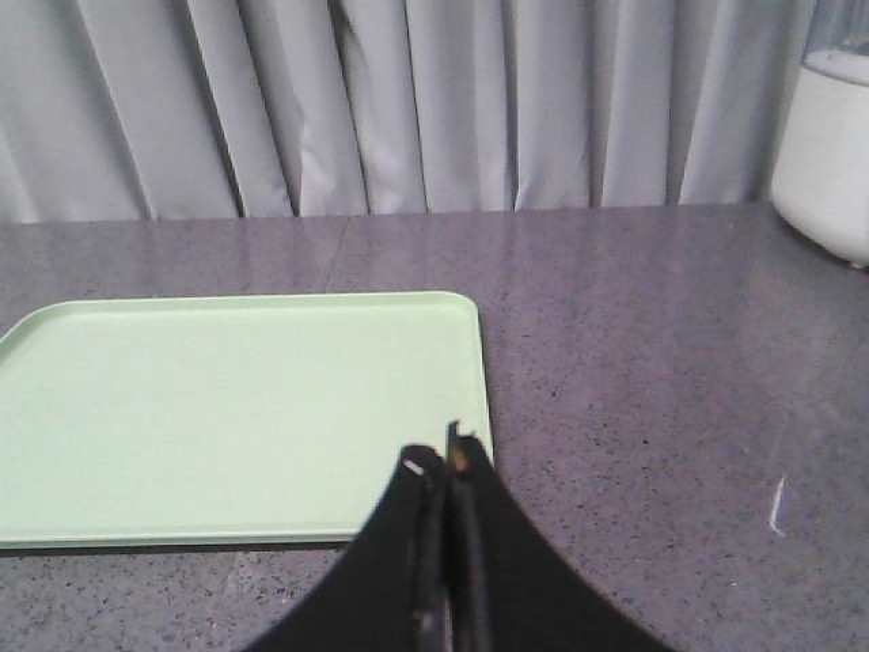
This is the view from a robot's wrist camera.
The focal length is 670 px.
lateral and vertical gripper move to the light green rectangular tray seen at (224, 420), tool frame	Left 0.14 meters / down 0.15 meters
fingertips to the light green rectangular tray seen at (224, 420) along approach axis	0.29 meters
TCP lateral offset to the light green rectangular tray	Left 0.14 meters
